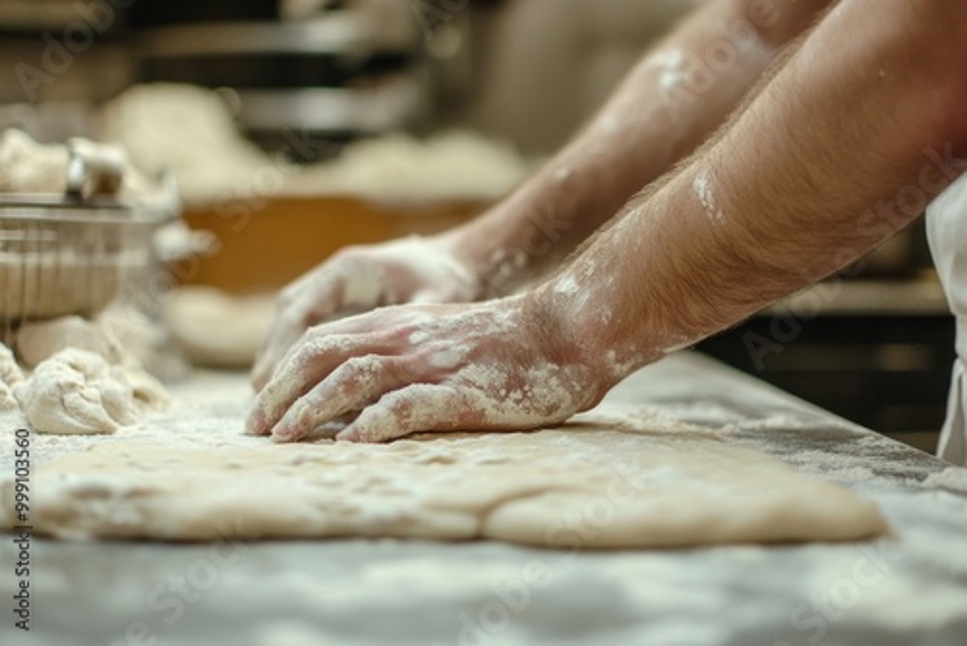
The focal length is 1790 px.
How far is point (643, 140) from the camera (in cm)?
112.3
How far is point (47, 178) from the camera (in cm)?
103.2
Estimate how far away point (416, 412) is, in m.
0.857
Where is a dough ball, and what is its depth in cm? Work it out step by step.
Position in the image: (76, 395)
Edge pixels: (14, 391), (134, 399)
Apparent size = √((134 - 14)² + (399 - 391)²) = 120 px
True size ≈ 6.0 cm
Depth = focal length × true size / apparent size = 1790 × 6.0 / 120 = 89.5 cm
